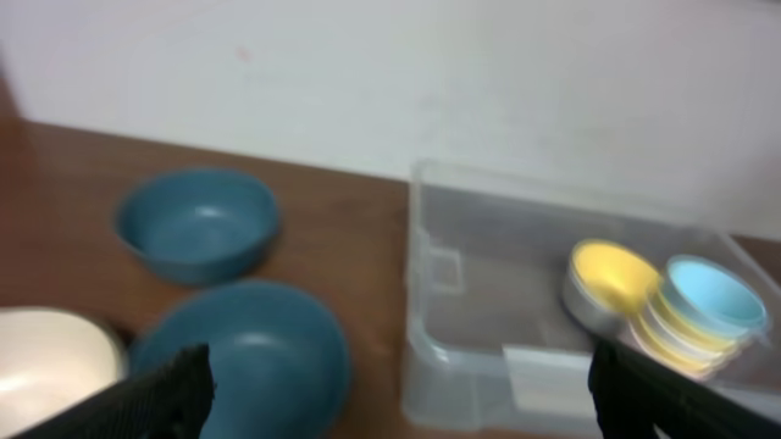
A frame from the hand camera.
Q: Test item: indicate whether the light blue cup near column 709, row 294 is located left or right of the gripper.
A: right
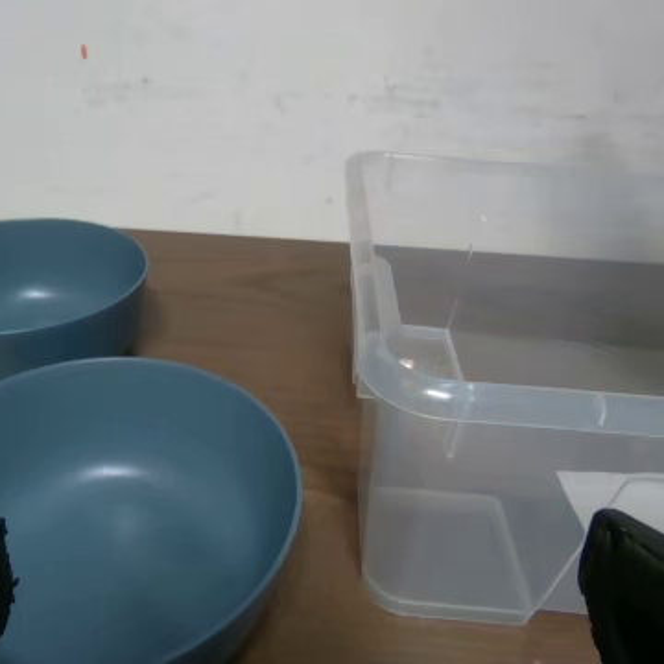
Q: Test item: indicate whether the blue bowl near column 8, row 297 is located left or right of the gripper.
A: left
